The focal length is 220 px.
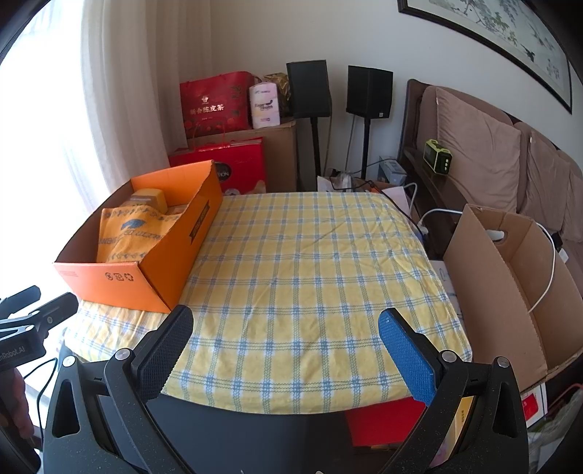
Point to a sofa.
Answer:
(485,145)

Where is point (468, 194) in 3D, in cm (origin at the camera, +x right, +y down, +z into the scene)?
(70.9, -18.7, 64.5)

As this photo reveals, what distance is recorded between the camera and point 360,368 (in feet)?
0.640

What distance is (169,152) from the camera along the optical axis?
658mm

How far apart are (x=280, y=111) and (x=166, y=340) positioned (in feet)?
2.936

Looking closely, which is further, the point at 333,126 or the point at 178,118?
the point at 333,126

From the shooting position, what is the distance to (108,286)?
22.9 centimetres

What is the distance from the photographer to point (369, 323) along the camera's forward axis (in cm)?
23.7

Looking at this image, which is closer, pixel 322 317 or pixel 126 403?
pixel 126 403

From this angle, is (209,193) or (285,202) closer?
(209,193)

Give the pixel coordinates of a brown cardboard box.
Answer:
(510, 284)

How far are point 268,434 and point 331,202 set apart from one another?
15.90 inches

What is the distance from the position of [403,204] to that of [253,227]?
60.3 centimetres

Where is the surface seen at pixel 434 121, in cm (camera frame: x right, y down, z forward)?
(62.2, -50.8, 68.5)

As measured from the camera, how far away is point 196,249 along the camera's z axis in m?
0.335

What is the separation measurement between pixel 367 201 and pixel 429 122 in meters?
0.674

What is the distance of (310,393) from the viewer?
0.180 m

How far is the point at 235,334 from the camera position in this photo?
0.239 metres

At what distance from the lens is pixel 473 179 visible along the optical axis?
62.9cm
